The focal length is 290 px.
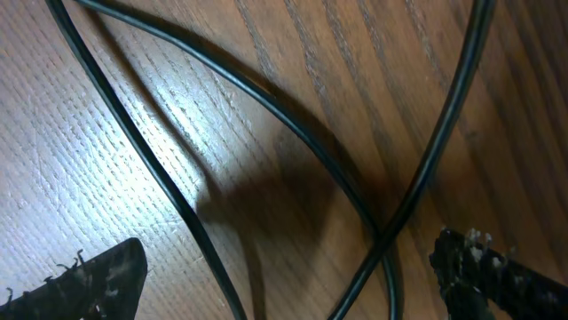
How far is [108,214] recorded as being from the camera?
12.0cm

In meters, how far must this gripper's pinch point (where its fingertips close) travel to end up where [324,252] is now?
0.027

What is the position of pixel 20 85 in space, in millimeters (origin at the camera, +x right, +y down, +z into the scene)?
(-101, -28, 110)

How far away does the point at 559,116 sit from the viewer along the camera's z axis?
9.6 cm

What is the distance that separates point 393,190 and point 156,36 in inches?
4.01

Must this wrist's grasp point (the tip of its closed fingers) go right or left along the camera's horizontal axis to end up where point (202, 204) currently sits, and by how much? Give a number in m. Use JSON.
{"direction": "left", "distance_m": 0.031}

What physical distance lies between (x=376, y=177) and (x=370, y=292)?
4.9cm

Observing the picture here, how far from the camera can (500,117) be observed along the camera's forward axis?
97 millimetres

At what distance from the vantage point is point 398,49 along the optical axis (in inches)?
3.75

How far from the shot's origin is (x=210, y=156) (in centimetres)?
11.0

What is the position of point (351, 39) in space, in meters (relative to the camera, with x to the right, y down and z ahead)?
(0.024, -0.040, 0.096)

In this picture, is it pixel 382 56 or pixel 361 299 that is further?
pixel 361 299

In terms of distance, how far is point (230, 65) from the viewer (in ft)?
0.332

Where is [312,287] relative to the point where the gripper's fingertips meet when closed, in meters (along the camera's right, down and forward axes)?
(0.013, 0.019, 0.024)

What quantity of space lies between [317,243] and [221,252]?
0.040 metres

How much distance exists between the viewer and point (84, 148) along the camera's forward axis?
0.114 meters

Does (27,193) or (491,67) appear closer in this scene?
(491,67)

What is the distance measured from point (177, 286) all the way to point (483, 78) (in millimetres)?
143

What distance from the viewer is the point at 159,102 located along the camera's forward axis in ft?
0.351

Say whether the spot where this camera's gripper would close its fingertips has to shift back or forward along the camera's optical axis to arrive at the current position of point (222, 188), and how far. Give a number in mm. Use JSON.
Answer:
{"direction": "forward", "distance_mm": 18}

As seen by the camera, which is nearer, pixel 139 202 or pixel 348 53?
pixel 348 53

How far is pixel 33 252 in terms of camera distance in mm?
128

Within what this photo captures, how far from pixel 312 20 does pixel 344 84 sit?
0.077ft

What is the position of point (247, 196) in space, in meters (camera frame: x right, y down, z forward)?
(-0.013, 0.015, 0.112)
